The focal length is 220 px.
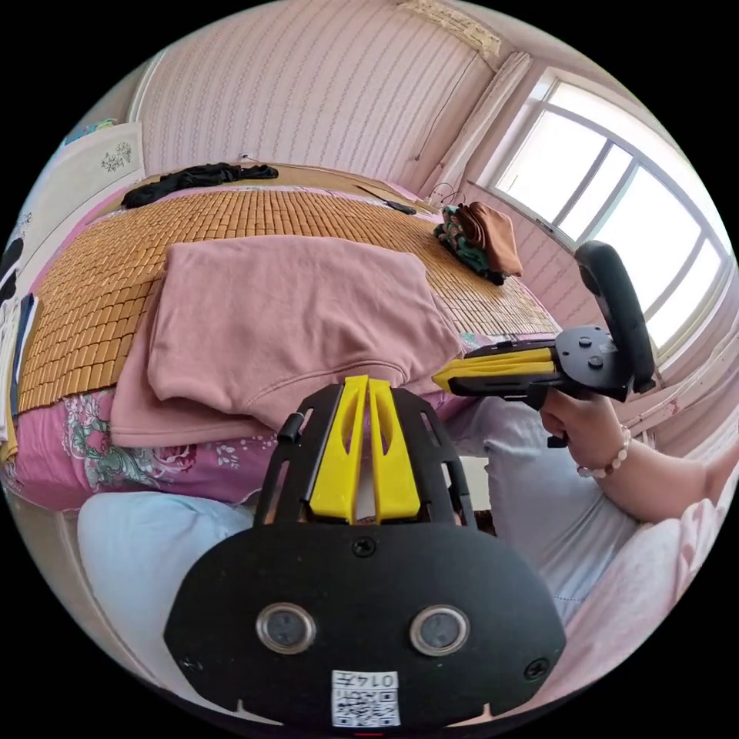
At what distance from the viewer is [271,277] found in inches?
10.69

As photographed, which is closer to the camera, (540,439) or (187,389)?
(187,389)

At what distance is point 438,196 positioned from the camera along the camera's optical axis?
157.6 cm

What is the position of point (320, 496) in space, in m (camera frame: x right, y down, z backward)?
(-0.016, 0.039, -0.064)

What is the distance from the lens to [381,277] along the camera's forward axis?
0.345 meters

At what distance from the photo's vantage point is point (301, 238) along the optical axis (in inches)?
12.35

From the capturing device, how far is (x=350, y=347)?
0.902ft

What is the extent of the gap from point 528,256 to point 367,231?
1.494 m

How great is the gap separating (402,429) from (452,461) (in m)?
0.024

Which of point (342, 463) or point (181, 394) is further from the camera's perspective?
point (181, 394)

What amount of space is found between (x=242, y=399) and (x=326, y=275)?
217 mm

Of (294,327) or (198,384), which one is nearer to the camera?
(198,384)

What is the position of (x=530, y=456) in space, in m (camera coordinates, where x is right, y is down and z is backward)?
(0.234, 0.114, -0.257)

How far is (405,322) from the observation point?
32.3 cm

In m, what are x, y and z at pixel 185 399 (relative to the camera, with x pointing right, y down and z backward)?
(-0.200, 0.022, -0.182)

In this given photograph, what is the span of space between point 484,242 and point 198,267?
811mm

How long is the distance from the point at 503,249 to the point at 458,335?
59.5 centimetres

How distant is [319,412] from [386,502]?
0.161 feet

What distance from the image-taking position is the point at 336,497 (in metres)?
0.064

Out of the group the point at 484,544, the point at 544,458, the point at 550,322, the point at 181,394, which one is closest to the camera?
the point at 484,544

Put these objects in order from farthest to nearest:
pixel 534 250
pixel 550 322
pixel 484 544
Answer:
pixel 534 250 > pixel 550 322 > pixel 484 544

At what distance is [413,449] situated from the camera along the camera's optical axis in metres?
0.080

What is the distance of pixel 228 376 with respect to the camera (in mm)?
210
